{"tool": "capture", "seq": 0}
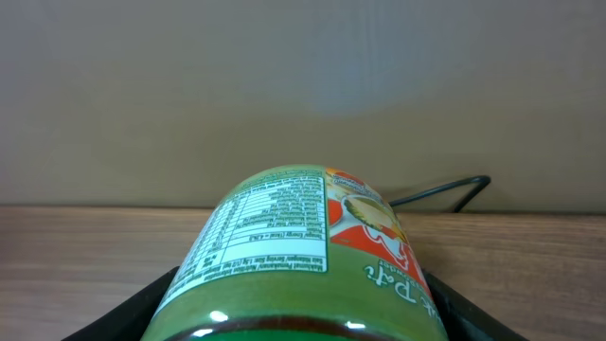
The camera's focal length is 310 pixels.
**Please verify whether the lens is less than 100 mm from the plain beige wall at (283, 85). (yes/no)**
No.

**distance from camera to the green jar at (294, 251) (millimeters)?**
63

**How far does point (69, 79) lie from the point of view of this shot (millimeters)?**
284

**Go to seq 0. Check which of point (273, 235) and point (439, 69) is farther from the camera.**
point (439, 69)

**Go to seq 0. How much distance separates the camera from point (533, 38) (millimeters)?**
182

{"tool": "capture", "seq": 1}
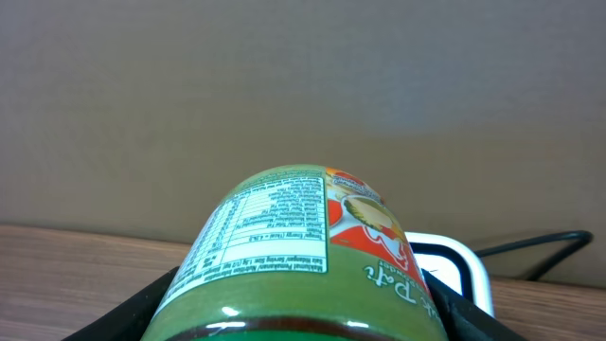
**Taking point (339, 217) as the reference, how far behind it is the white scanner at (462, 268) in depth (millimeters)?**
87

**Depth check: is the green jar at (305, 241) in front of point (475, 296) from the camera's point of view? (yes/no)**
Yes.

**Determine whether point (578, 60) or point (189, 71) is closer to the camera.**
point (578, 60)

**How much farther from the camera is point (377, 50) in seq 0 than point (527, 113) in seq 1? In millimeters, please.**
27

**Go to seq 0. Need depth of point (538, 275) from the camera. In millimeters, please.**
252

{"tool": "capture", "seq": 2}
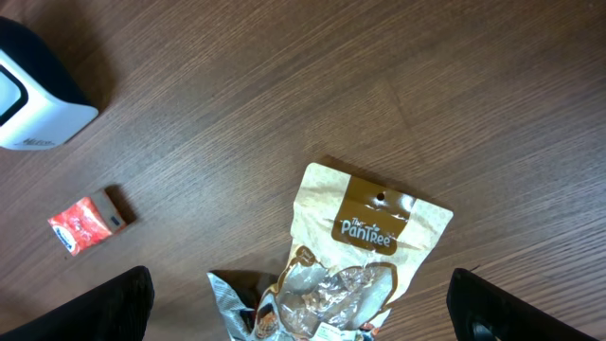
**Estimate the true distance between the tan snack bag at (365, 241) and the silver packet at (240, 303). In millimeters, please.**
154

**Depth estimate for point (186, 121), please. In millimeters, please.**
328

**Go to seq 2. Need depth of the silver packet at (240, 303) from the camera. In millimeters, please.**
335

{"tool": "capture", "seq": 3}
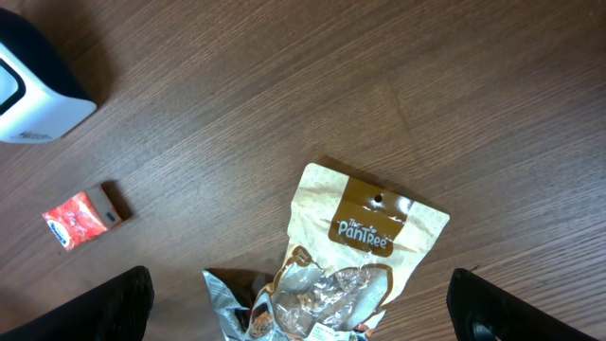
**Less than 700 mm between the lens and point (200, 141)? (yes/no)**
Yes.

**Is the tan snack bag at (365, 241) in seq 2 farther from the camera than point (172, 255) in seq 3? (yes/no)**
No.

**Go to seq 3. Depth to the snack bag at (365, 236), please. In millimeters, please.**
299

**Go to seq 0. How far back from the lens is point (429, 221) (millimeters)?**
306

